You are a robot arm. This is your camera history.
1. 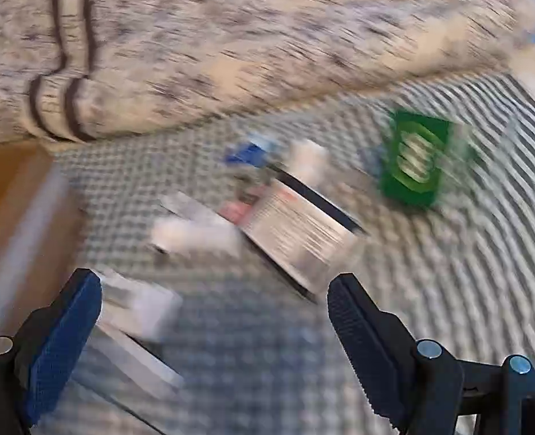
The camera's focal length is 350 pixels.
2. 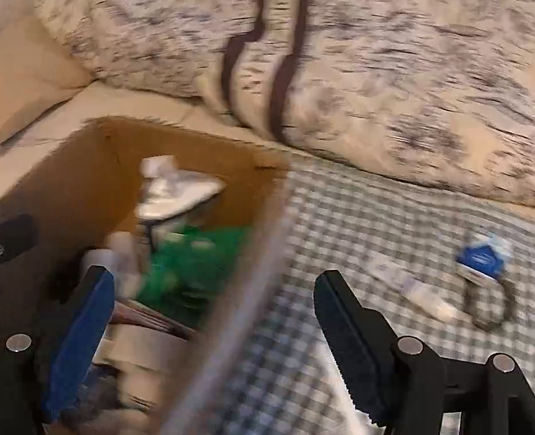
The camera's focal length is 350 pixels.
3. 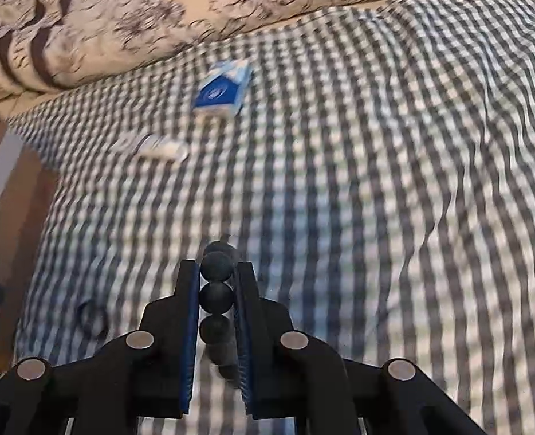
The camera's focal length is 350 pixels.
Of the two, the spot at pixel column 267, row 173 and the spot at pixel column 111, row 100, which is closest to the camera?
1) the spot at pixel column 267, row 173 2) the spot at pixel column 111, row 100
1
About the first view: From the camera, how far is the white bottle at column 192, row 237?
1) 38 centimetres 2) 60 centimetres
1
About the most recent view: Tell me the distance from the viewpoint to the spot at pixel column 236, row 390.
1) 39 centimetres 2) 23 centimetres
2
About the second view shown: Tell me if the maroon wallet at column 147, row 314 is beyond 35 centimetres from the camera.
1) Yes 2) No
2
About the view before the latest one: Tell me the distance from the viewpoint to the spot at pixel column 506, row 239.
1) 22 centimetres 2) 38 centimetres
2
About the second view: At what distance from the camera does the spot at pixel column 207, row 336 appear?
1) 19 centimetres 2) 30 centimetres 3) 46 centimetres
1
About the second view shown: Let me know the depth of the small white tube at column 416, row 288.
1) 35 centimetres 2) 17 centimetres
1
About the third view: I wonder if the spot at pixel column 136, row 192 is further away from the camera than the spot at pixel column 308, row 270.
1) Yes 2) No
1
